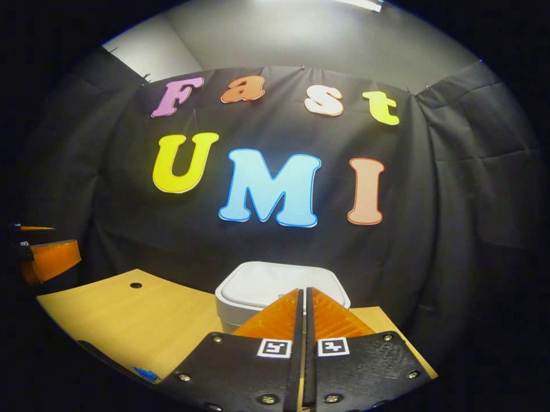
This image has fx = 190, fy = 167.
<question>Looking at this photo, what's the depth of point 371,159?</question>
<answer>640 mm</answer>
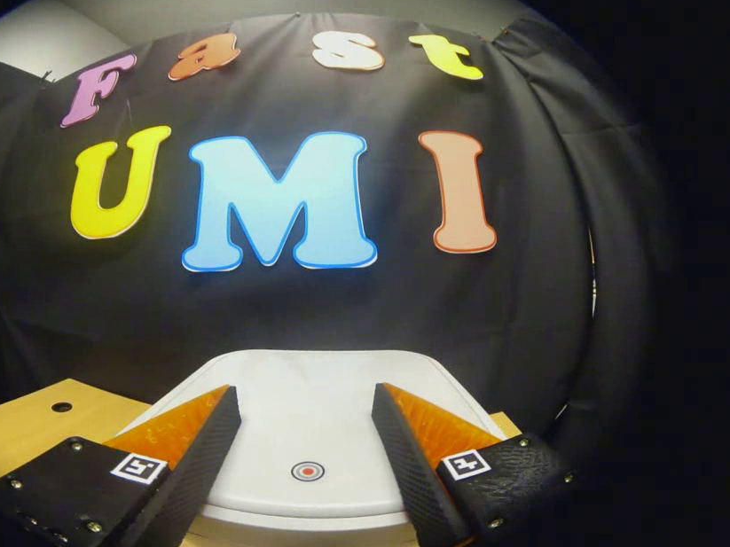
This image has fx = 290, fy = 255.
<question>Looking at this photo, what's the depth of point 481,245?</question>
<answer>536 mm</answer>
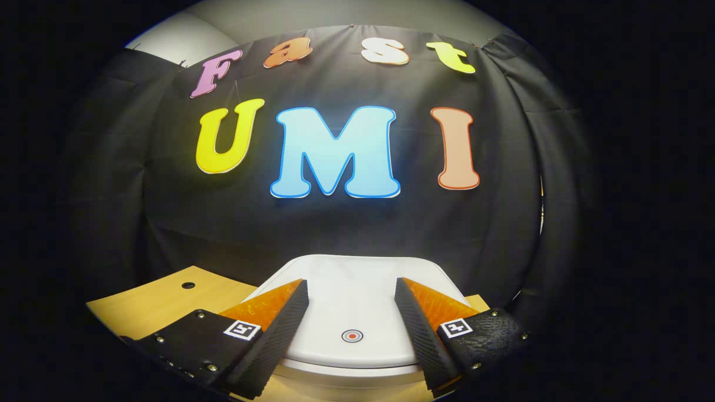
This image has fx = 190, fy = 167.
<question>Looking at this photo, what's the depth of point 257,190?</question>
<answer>483 mm</answer>
